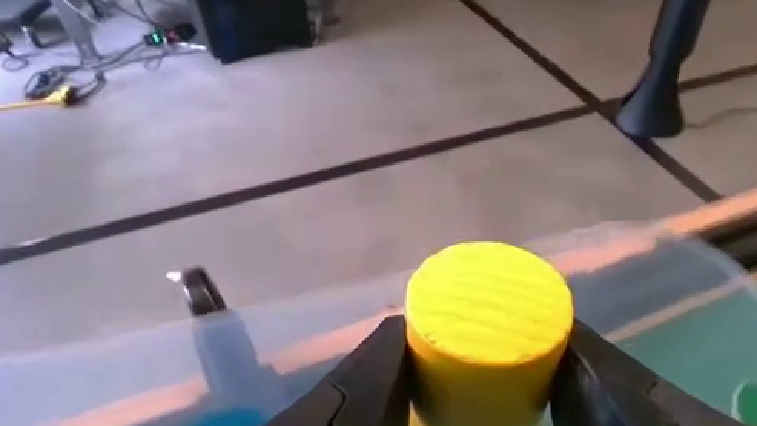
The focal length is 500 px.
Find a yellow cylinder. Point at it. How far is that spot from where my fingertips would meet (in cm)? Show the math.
Where the fingertips would meet: at (478, 343), depth ≈ 11.0 cm
Yellow cylinder: at (487, 360), depth ≈ 8.4 cm
Forward = object depth - fingertip depth = 8.4 - 11.0 = -2.6 cm
Right of the fingertips ≈ -0.1 cm
Down from the fingertips ≈ -0.1 cm
Total distance = √(forward² + right² + down²) = √((-2.6)² + (-0.1)² + (-0.1)²) = 2.6 cm
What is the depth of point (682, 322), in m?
0.20
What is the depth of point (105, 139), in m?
1.96
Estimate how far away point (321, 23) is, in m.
2.57
